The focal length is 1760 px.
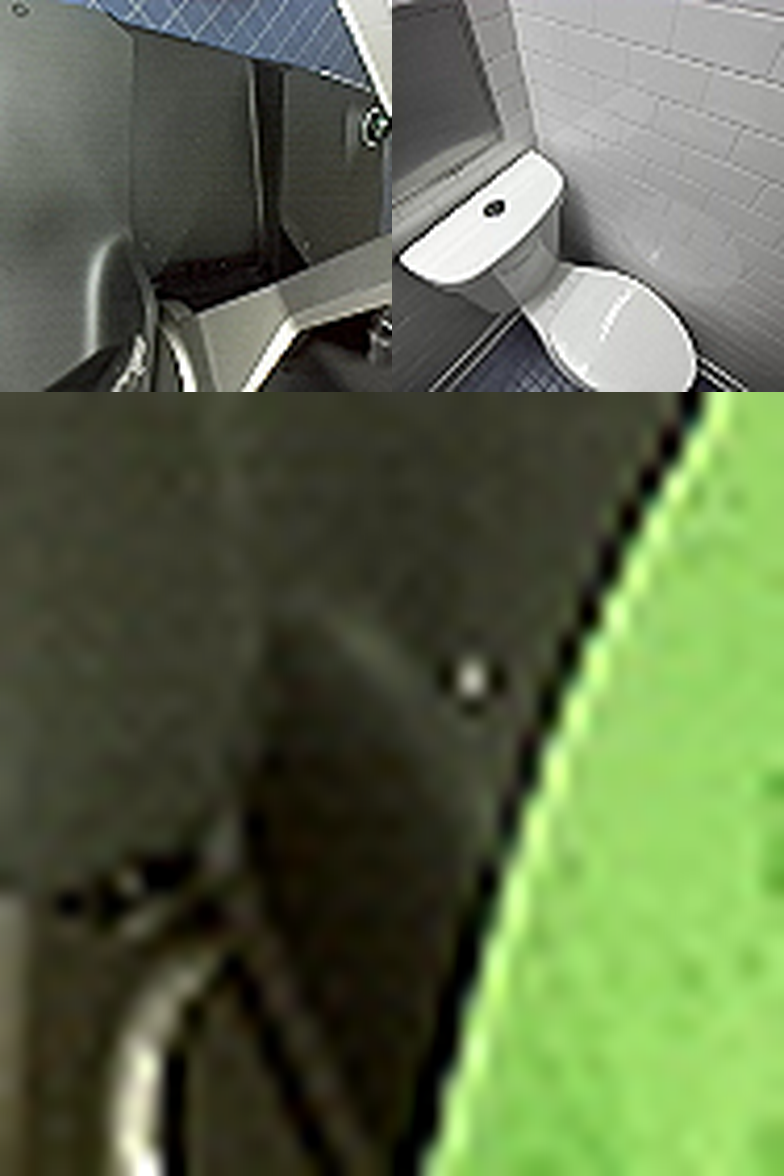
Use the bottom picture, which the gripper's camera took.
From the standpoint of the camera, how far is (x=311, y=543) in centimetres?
41.6

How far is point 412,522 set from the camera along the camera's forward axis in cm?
39.9

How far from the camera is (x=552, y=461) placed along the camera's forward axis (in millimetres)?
376

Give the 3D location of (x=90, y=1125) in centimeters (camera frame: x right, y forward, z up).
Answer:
(-5.5, 34.7, -6.5)

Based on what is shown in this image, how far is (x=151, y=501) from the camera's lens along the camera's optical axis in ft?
1.56

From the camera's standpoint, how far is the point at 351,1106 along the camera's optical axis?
0.37 m

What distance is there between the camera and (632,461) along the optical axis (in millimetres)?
365

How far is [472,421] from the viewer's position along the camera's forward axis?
0.39 metres

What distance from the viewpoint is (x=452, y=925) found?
395mm

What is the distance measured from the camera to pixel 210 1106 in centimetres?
36.1
